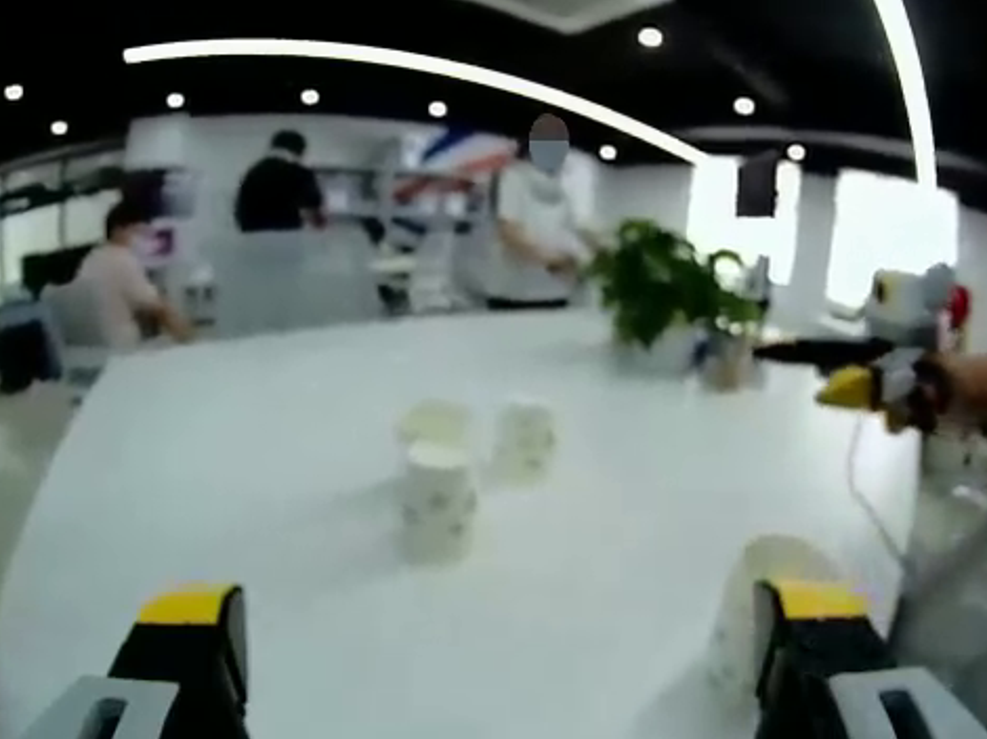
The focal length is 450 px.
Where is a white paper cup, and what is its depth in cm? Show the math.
Location: (435, 486)
Endpoints: (402, 501), (477, 501)
Span in the image = 477 − 402 = 75 px
True span ≈ 5.7 cm
Distance = focal length × true span / span in the image = 450 × 5.7 / 75 = 34.2 cm
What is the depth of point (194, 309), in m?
2.52
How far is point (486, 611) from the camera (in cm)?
28.7
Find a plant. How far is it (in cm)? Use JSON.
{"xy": [656, 282], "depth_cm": 76.1}
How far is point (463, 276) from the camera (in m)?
2.83
